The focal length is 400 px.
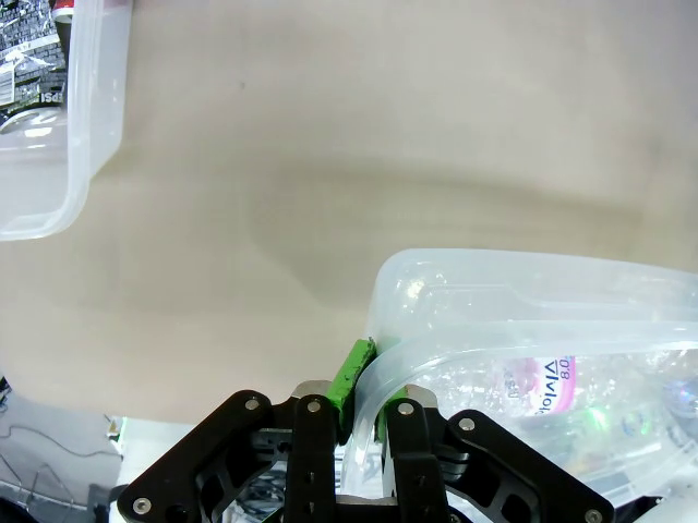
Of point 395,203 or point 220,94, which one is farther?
point 395,203

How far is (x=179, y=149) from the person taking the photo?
25.1 cm

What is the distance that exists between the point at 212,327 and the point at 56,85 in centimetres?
23.2

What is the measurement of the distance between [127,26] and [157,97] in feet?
0.19

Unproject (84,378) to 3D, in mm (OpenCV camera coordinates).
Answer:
(-281, 118, 344)

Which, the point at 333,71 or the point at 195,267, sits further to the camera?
the point at 195,267

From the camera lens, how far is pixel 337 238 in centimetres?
29.6

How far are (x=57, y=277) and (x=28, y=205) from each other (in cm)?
7.0

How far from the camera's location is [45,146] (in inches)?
9.08

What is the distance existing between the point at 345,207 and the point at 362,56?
10.8 centimetres

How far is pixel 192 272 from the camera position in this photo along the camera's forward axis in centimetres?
29.8

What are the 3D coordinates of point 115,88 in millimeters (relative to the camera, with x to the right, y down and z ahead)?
(-160, -122, 218)

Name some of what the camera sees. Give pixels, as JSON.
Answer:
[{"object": "labelled bottle", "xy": [540, 381]}]

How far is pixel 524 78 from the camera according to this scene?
247 mm

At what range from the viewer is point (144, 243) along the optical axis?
28.1 cm

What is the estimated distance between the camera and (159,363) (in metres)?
0.34

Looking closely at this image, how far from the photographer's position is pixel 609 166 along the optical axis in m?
0.29

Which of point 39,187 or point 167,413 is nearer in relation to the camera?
point 39,187
